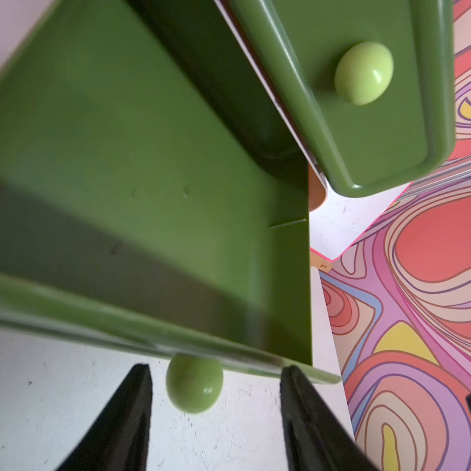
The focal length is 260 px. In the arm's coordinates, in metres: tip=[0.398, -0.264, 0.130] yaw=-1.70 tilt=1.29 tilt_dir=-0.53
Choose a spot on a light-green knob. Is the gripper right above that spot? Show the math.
Light-green knob: pixel (367, 66)
Spot straight below the gripper: (192, 383)
Gap right in the picture ≈ -0.007 m, ignoring height (the point only appears right of the landing spot because of the viewpoint)
Gap up in the picture ≈ 0.106 m
Picture right, in the arm's axes = (cos(yaw), sin(yaw)) = (cos(-1.70), sin(-1.70)) = (-0.129, -0.992)
Picture up, in the arm's axes = (-sin(yaw), cos(yaw)) = (0.992, -0.129)
Move = gap right * picture right + gap up * picture up = -0.007 * (-0.129, -0.992) + 0.106 * (0.992, -0.129) = (0.106, -0.007) m
New position = tip + move = (0.398, -0.264) + (0.106, -0.007) = (0.504, -0.271) m
Length of the move = sqrt(0.106^2 + (-0.007)^2) = 0.106 m
Lined up (within 0.02 m)? 0.106 >= 0.02, so no
